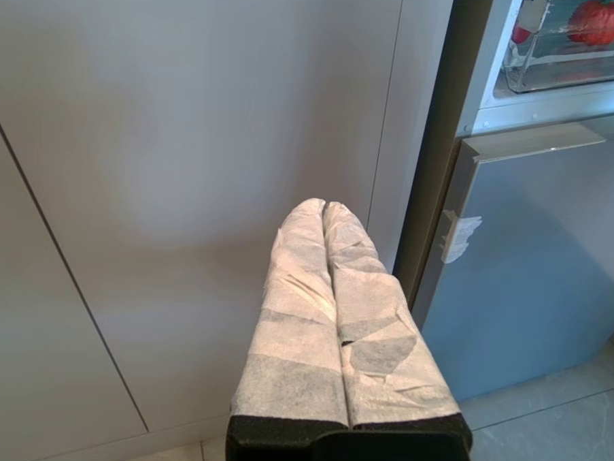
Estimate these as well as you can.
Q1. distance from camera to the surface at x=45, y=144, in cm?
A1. The surface at x=45, y=144 sits about 46.8 cm away.

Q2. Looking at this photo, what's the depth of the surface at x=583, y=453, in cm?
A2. It's about 110.8 cm away.

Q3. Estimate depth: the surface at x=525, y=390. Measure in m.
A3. Close to 1.226 m.

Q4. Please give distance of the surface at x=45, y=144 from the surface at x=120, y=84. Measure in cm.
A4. 10.9 cm or so.

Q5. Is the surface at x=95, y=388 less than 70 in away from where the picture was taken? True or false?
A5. true

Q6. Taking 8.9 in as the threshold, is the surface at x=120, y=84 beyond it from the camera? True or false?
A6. true

